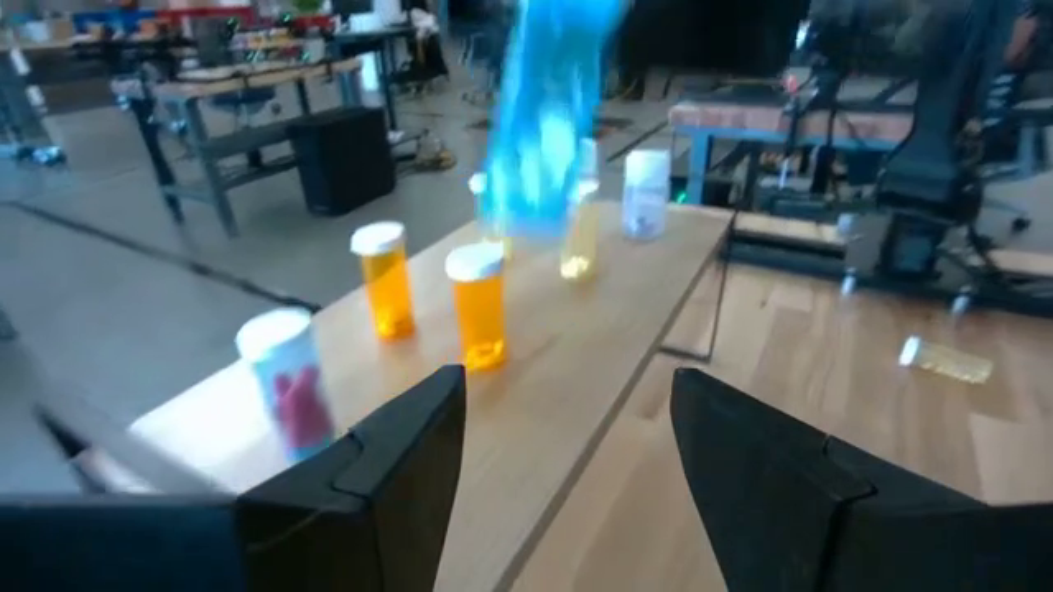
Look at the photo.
<question>If the bottle near 649,163 were pushed directly away from the white cap near 473,262, would it move to the right or left in the image?</question>
<answer>right</answer>
<question>Poking the white cap near 473,262 so it drifts toward the bottle near 649,163: left or right side, as the camera sees it?</question>
<answer>left</answer>
<question>Would a stick that only spans the distance from the camera to the white cap near 473,262 be long enough to touch the bottle near 649,163 from the camera?</question>
<answer>no</answer>
